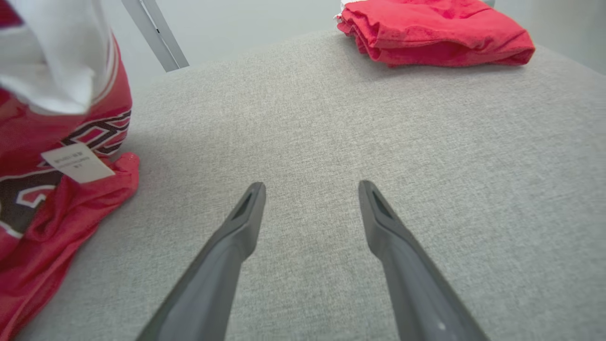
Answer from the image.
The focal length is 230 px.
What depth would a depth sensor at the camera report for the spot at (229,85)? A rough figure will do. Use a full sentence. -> The spot at (229,85) has a depth from the camera of 27 centimetres.
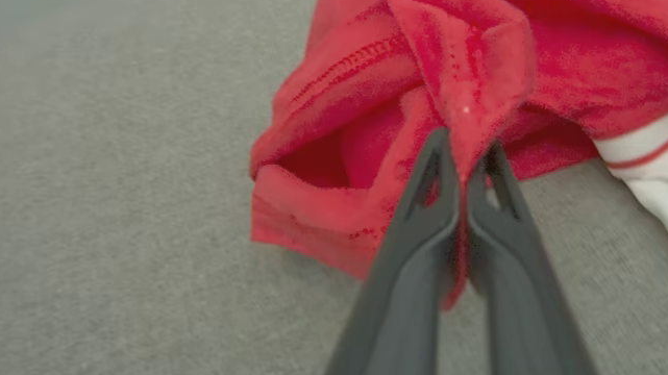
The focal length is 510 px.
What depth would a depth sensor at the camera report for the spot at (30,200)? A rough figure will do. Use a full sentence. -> The spot at (30,200) has a depth from the camera of 27 centimetres.
